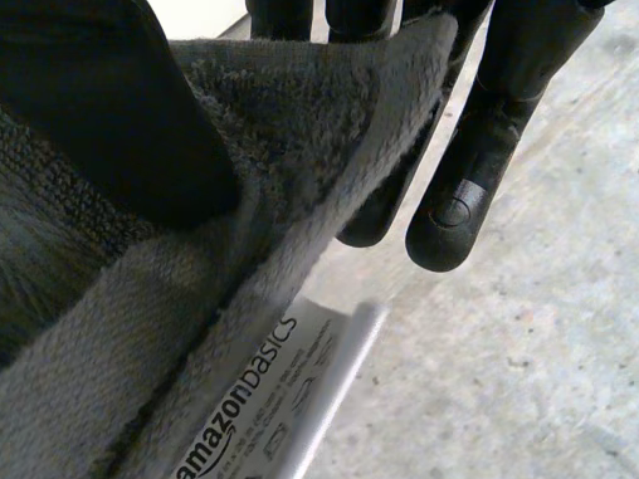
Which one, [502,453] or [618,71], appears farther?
[618,71]

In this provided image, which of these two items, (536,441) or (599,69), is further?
(599,69)

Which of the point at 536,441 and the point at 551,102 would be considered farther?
the point at 551,102

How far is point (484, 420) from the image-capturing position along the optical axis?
602 millimetres

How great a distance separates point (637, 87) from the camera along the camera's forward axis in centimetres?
79.0

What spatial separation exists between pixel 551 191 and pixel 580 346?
22.5 cm

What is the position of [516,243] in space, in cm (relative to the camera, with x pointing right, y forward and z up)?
(26.9, 69.6, -0.6)

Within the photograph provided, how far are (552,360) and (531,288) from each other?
0.095 m

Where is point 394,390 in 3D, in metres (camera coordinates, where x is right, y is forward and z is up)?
(0.095, 0.633, -0.193)

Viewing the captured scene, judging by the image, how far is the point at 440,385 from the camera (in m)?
0.627

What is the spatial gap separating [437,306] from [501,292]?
85 millimetres

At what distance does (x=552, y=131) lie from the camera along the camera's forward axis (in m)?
0.773

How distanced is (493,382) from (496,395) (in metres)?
0.015

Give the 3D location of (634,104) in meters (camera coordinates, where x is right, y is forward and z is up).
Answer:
(0.470, 0.774, 0.201)

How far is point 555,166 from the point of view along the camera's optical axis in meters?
0.744

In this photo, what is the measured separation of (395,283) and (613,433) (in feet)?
1.001

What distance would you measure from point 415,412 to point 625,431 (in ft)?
0.761

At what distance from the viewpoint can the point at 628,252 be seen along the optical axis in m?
0.667

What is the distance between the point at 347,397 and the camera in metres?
0.638

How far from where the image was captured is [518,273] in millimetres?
676

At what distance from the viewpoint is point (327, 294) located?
70.5cm
